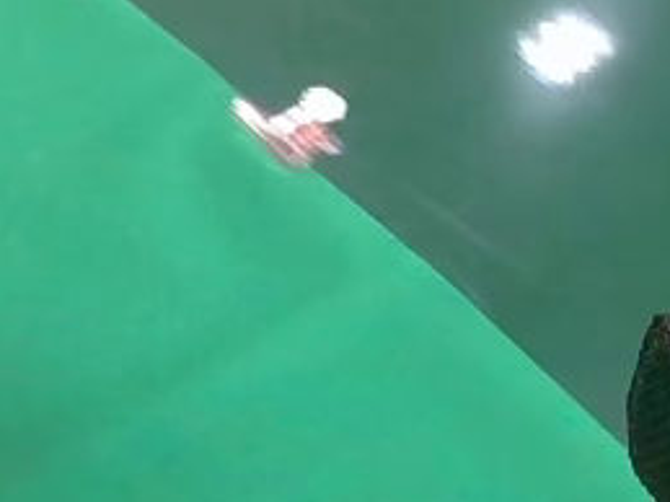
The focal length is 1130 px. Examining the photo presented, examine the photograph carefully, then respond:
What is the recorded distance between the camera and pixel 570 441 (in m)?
0.615

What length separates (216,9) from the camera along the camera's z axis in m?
0.875

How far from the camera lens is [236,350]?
0.661m

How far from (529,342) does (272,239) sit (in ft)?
0.556

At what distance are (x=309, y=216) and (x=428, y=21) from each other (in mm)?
207

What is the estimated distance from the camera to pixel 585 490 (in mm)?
596

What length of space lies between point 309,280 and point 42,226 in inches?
7.51

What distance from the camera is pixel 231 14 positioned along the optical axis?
0.871m

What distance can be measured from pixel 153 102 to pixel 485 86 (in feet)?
0.769

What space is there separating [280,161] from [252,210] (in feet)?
0.154

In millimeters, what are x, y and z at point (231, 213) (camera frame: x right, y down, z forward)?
(-69, -24, 732)

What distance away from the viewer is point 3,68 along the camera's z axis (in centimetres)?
85.3

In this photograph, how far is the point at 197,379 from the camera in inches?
25.53

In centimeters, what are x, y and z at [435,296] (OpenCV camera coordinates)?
(5.7, 2.7, 67.8)

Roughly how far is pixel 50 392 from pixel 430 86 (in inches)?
13.37

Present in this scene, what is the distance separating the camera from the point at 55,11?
89.3cm

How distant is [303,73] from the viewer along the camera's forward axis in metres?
0.817

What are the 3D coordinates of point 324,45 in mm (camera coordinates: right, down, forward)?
(-10, -150, 835)
